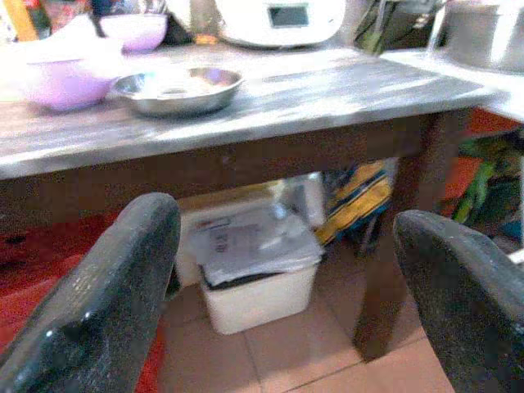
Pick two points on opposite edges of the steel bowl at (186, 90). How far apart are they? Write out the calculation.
Physical span ≈ 13.6 cm
Edges: (116, 93), (237, 89)
Span in the image = sqrt((237 - 116)^2 + (93 - 89)^2) = 121 px
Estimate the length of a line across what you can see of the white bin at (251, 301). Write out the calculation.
Physical span ≈ 30.2 cm
Edges: (208, 308), (310, 293)
Span in the image = sqrt((310 - 208)^2 + (308 - 293)^2) = 103 px
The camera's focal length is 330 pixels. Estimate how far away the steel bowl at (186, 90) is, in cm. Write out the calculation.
Depth = focal length * physical span / span in the image = 330 * 13.6 / 121 = 37.1 cm
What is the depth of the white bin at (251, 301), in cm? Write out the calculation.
Depth = focal length * physical span / span in the image = 330 * 30.2 / 103 = 96.8 cm
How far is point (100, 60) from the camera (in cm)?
38.4
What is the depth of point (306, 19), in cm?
73.3
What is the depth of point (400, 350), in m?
0.910
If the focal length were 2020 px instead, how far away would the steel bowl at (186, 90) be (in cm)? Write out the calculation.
Depth = focal length * physical span / span in the image = 2020 * 13.6 / 121 = 227.0 cm
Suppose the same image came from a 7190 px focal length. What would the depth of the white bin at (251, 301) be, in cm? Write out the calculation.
Depth = focal length * physical span / span in the image = 7190 * 30.2 / 103 = 2108.1 cm
